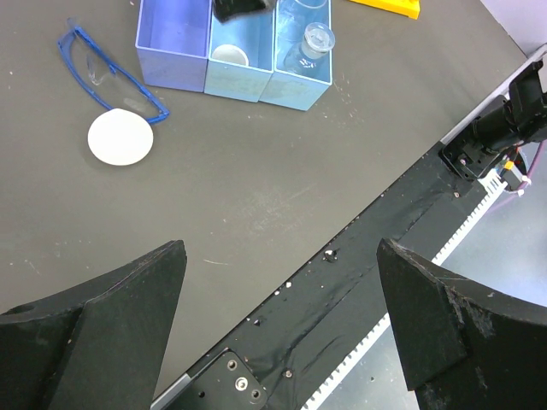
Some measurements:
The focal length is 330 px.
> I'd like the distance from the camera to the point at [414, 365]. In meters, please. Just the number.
0.107
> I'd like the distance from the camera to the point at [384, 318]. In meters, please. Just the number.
0.419
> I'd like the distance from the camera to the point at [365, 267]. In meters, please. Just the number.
0.430
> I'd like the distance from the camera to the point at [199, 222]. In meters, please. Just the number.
0.387
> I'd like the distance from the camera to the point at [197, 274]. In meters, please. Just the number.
0.373
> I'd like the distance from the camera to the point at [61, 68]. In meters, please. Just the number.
0.383
